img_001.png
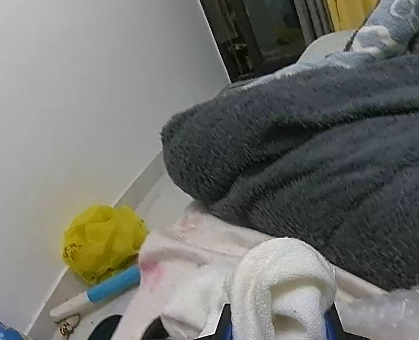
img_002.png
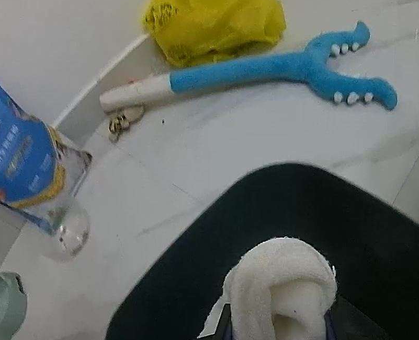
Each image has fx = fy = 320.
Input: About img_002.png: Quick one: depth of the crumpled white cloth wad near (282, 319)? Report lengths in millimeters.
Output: 92
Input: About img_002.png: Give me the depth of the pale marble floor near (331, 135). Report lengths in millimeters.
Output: 559
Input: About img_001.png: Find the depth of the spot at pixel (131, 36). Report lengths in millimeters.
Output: 1616
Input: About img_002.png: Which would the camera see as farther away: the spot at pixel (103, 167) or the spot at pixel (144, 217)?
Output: spot at pixel (103, 167)
